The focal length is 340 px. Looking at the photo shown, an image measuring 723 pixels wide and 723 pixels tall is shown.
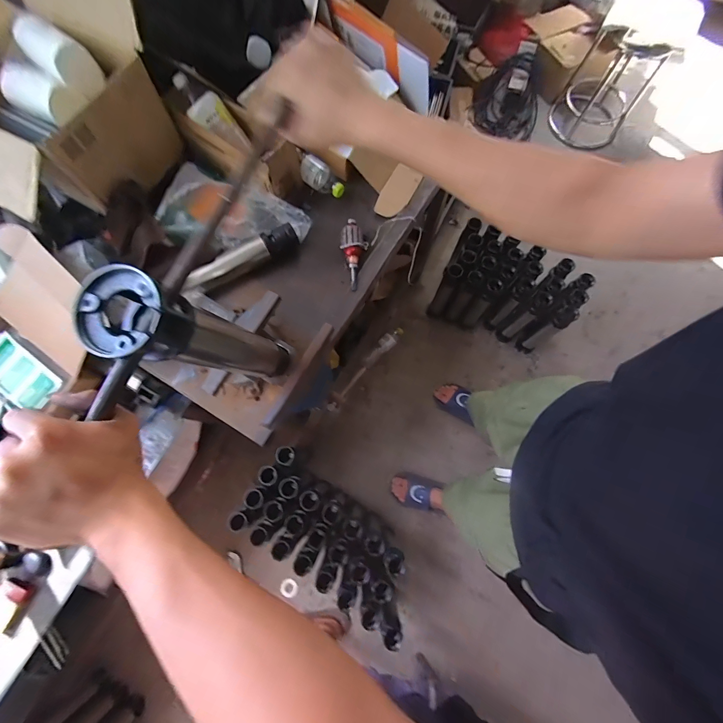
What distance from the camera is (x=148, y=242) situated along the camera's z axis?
2.366 feet

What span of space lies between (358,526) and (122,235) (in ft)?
3.197

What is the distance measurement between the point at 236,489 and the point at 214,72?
131.5 cm

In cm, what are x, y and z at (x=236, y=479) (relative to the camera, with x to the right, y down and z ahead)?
(-49.1, 46.3, 133.4)

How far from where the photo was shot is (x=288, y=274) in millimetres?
828

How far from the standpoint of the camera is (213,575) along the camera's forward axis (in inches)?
9.52

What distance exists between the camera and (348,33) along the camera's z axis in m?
0.927

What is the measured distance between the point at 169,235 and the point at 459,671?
1598 mm

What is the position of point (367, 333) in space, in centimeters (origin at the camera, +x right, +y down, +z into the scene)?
(2.6, -12.6, 151.4)

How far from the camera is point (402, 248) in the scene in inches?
55.91

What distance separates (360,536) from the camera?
3.305 ft

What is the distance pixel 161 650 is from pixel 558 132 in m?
2.725

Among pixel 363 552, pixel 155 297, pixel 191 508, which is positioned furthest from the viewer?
pixel 191 508

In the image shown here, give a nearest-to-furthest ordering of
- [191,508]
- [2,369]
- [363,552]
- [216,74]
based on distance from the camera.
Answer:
[2,369] < [216,74] < [363,552] < [191,508]

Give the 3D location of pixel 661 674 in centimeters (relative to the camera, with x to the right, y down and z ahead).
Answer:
(18.2, 18.9, 20.5)

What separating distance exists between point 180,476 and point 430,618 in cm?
101.7

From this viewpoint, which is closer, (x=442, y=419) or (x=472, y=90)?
(x=442, y=419)

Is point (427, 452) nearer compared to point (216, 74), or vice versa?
point (216, 74)

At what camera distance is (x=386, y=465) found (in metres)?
1.381

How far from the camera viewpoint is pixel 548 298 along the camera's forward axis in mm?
1227

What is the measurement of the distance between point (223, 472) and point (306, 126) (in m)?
1.278

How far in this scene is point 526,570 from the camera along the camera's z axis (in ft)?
1.561

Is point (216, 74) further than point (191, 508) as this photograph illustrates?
No
